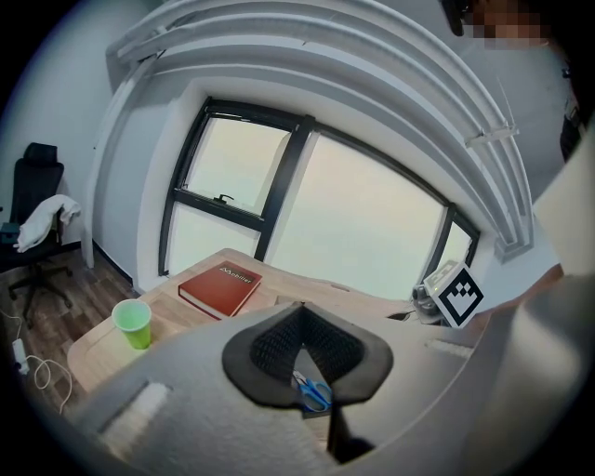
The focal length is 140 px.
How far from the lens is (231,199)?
1024 millimetres

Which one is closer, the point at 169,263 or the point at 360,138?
the point at 360,138

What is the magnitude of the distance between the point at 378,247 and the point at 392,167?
698 millimetres

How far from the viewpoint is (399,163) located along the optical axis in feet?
3.156

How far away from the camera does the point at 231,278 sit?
0.438 m

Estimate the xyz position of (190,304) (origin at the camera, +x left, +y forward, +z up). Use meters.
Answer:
(0.290, 0.296, -0.183)

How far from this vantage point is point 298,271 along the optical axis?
3.704 feet

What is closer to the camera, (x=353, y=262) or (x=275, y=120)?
(x=275, y=120)

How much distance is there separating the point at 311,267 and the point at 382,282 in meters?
0.699

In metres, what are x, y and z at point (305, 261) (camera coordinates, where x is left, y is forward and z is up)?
(-0.050, 1.117, -0.210)

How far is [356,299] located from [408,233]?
0.888 meters

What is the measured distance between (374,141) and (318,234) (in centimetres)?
84.4

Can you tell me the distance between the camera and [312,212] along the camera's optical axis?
1055 millimetres

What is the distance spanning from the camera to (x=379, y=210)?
1059 mm

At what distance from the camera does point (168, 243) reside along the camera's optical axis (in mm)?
1018

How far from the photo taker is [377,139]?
828 millimetres

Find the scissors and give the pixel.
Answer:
[314, 390]
